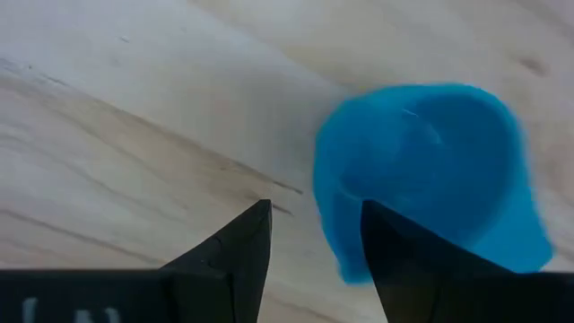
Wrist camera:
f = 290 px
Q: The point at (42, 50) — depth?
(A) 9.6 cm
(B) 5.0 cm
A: (A)
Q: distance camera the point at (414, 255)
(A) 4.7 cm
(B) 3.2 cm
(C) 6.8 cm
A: (C)
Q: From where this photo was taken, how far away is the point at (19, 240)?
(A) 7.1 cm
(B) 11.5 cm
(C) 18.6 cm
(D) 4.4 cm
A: (B)
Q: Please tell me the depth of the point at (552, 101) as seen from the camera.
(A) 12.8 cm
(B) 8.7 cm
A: (A)
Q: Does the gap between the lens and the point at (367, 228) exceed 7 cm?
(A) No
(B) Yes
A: (B)
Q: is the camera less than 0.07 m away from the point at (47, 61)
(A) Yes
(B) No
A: (B)
